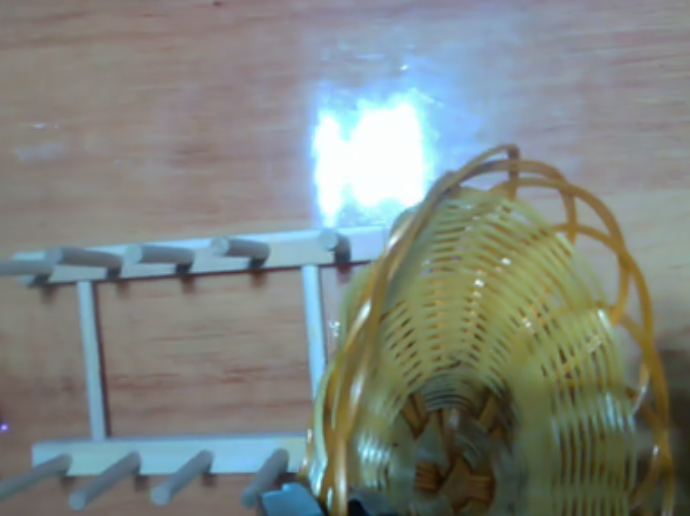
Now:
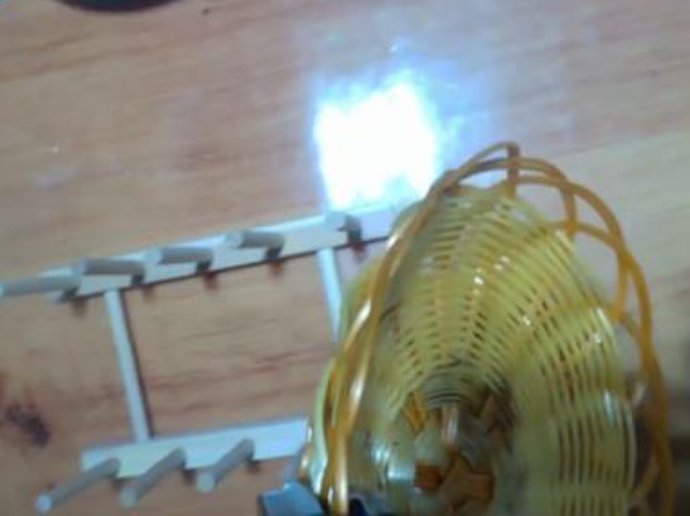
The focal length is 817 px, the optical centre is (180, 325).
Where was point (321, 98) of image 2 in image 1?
[323, 110]
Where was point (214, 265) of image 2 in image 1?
[194, 268]
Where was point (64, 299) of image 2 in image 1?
[34, 284]
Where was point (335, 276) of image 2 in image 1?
[317, 294]
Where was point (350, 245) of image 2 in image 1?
[336, 264]
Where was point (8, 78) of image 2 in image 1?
[2, 47]
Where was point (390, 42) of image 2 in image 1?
[402, 59]
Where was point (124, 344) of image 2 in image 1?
[90, 338]
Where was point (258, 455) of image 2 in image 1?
[215, 468]
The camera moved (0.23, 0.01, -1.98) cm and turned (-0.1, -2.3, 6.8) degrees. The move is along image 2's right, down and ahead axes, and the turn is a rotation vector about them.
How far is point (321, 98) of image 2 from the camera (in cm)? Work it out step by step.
In image 1: (323, 110)
Lens distortion: small
Without the rotation = (323, 110) rotated by (0.1, 2.3, -6.8) degrees = (330, 89)
Disparity in x = 330 - 321 = 9 px, too small to triangulate
Depth by eye: about 45.8 cm
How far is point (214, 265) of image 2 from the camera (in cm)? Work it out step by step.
In image 1: (194, 268)
Lens distortion: small
Without the rotation = (194, 268) rotated by (0.1, 2.3, -6.8) degrees = (220, 263)
Disparity in x = 220 - 214 = 6 px, too small to triangulate
Depth by eye: about 47.0 cm
